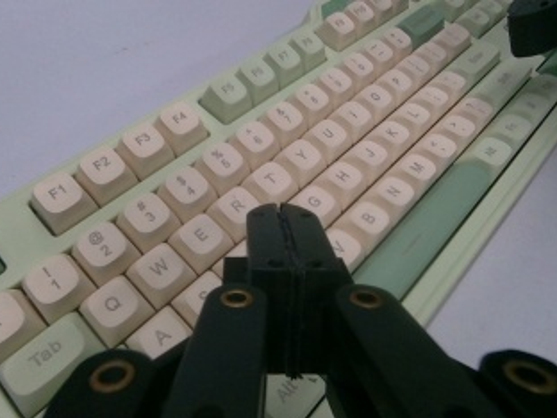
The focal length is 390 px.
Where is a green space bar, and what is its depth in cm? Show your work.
Pixel: (391, 270)
Edges: (409, 214), (444, 244)
Size in the image = sqrt((444 - 409)^2 + (244 - 214)^2) = 46 px
Actual size ≈ 1.7 cm
Distance = focal length * actual size / size in the image = 390 * 1.7 / 46 = 14.4 cm
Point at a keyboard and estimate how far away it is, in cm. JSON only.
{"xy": [382, 124], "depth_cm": 18.0}
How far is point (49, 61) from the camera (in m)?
0.241
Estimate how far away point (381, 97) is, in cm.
18.8
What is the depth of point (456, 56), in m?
0.219
